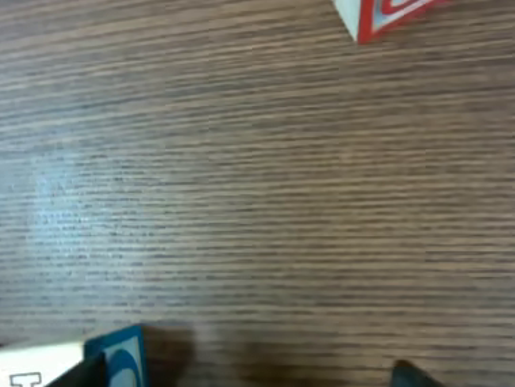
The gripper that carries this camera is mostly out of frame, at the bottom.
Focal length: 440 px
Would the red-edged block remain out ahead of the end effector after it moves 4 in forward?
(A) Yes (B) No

(B)

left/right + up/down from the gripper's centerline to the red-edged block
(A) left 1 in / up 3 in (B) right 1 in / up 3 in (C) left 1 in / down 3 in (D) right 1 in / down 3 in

(B)

